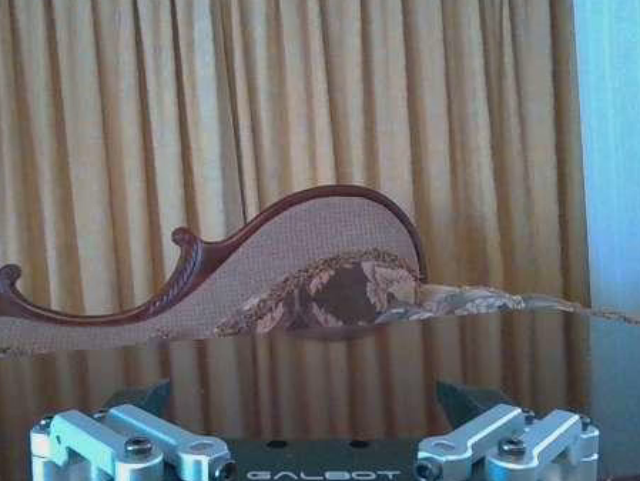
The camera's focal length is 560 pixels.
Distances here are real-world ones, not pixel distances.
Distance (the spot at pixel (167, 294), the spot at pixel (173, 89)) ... 92.0 cm.
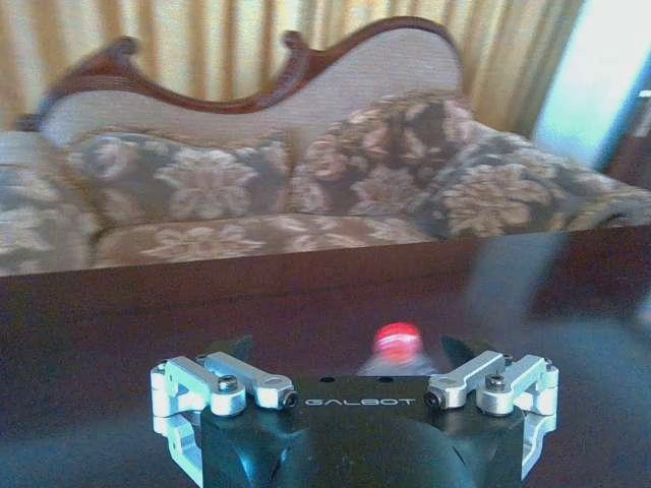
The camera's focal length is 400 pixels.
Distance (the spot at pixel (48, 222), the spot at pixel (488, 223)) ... 116.1 cm.
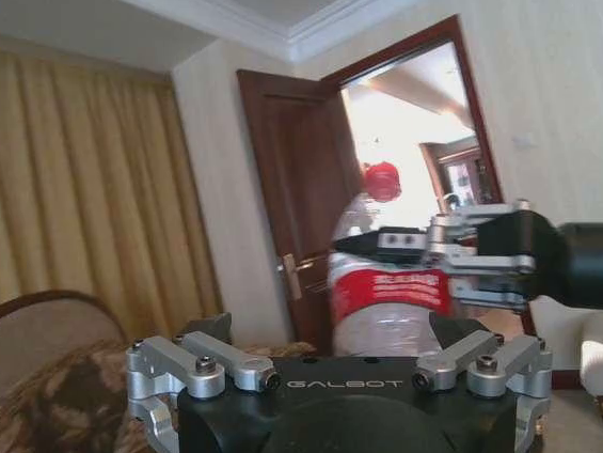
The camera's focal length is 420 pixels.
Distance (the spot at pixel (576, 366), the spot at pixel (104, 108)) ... 296.2 cm.
